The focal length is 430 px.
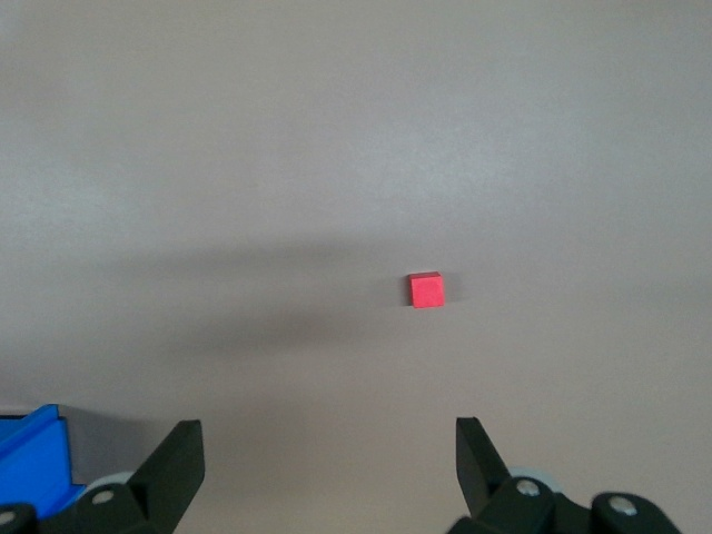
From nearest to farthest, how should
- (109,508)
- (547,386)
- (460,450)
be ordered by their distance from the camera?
(109,508) < (460,450) < (547,386)

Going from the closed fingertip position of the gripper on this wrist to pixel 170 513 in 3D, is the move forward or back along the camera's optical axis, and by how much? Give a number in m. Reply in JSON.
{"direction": "back", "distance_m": 0.040}

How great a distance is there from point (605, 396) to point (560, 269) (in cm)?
17.8

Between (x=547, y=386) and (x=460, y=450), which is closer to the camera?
(x=460, y=450)

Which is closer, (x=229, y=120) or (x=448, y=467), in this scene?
(x=229, y=120)

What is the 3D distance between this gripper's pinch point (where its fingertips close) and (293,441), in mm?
441

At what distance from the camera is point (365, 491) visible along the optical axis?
57.4cm

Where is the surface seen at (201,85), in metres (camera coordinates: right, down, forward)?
(-0.183, -0.215, 0.499)

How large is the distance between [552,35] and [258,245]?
417mm

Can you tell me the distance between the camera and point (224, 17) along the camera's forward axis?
48.7 cm

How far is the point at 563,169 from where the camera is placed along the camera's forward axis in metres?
0.504

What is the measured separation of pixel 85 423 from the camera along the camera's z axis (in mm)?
569

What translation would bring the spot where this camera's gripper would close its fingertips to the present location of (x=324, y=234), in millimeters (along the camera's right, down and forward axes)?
(-31, -102, 360)

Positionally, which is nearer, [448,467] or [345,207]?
[345,207]

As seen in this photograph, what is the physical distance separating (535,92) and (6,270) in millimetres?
683

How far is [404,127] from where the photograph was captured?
19.74 inches

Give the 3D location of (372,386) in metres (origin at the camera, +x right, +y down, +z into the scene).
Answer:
(0.017, 0.151, 0.551)

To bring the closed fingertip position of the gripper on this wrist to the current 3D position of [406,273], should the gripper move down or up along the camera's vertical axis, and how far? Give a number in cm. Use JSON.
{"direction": "up", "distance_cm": 5.4}

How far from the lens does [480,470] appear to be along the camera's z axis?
118 millimetres

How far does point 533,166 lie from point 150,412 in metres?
0.575

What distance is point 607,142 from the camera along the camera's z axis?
0.498 metres

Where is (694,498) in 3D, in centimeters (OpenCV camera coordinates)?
(44.3, 30.3, 56.4)

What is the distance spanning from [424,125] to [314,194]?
152 mm

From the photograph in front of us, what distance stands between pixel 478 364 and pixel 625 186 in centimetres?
27.6

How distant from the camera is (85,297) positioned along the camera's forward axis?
54.3 centimetres

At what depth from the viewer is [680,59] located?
0.482 m

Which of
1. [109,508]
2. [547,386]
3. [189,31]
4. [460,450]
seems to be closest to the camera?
[109,508]
